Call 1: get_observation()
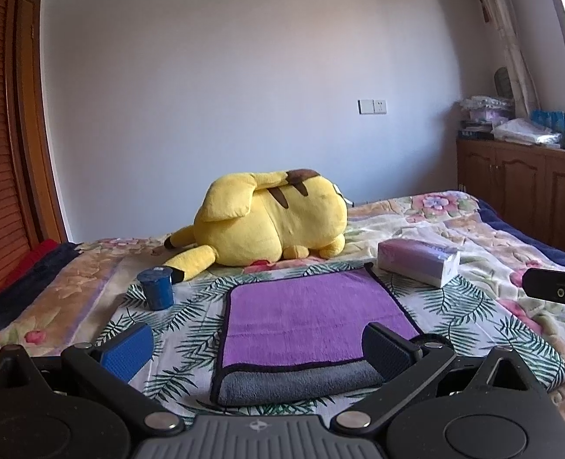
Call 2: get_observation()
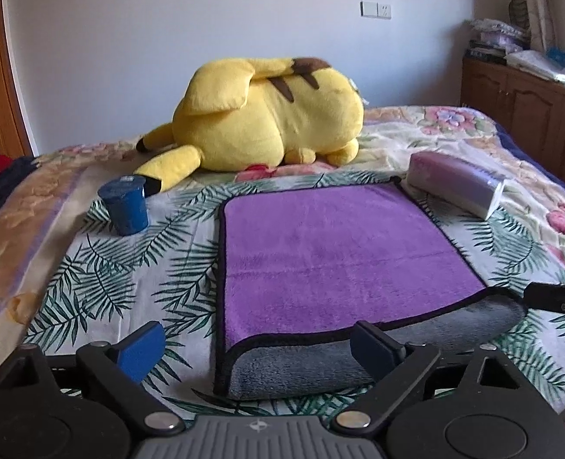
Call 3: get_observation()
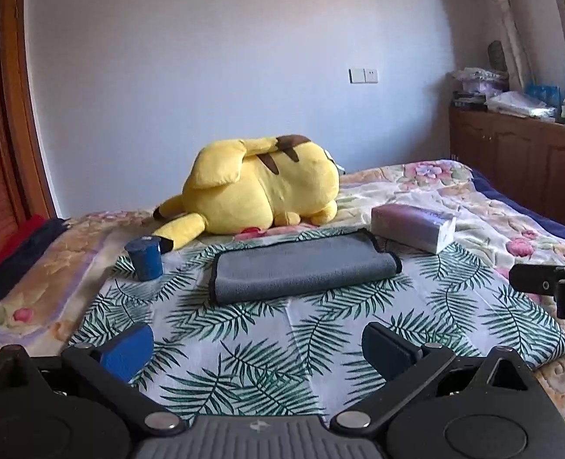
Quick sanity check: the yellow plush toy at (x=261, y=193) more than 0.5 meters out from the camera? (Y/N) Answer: Y.
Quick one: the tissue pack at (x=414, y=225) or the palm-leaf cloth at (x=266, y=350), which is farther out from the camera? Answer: The tissue pack.
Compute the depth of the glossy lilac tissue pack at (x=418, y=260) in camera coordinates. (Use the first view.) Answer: 0.55 meters.
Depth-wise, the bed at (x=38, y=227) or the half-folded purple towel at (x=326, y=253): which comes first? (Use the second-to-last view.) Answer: The half-folded purple towel.
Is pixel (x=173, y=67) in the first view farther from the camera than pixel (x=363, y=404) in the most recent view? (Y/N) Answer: Y.
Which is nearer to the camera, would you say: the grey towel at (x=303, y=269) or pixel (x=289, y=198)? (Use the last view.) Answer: The grey towel at (x=303, y=269).
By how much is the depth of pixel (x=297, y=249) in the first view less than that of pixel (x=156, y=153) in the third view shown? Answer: 0.84 meters.
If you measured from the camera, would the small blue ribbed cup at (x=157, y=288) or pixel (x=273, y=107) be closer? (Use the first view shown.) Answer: The small blue ribbed cup at (x=157, y=288).
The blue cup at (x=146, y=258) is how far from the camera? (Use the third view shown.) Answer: 0.51 meters.
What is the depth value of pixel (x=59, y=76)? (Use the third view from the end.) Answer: 1.41 meters.
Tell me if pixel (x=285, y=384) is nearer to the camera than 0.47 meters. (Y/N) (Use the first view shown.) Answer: Y.
